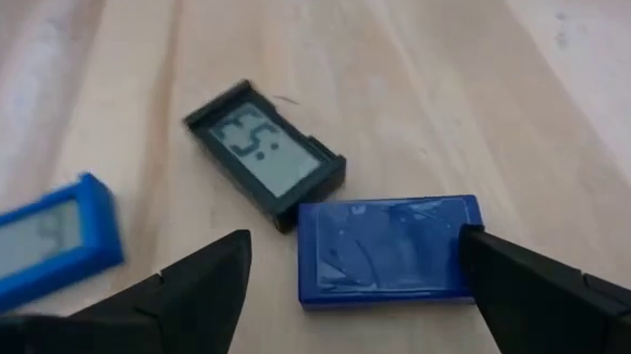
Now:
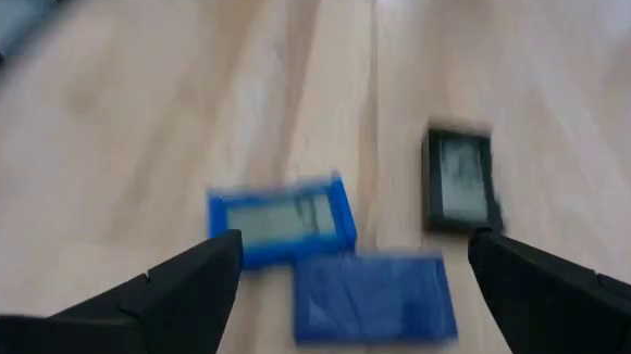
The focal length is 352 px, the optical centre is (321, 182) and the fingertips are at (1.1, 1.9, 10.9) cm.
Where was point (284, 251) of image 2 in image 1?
[16, 285]
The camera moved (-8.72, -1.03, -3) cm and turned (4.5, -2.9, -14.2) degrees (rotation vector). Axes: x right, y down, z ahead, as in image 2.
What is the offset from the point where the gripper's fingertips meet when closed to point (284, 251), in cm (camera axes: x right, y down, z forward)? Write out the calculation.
In image 1: (16, 285)
Lens distortion: small
With the camera's turn undone = (16, 285) rotated by (-4.5, 2.9, 14.2) degrees = (22, 236)
Parallax in x = 22 − 284 = -262 px
Pixels from centre = 22 − 321 = -299 px
Depth = (focal length × move right − pixels from centre × move ahead) ÷ parallax = (352 × (-8.72) − (-299) × (-3)) ÷ (-262) = (-3069.44 − 897) ÷ (-262) = -3966.44 ÷ (-262) = 15.1 cm
Right of the camera = (x − centre x) × depth ÷ focal length = (284 − 321) × 15.1 ÷ 352 = -1.6 cm
Down from the camera = (y − centre y) × depth ÷ focal length = (251 − 182) × 15.1 ÷ 352 = 3.0 cm
Offset = (right, down, depth) − fingertips = (-1.6, 3.0, 15.1) − (1.1, 1.9, 10.9) = (-2.7, 1.1, 4.2) cm
Between the fingers? no
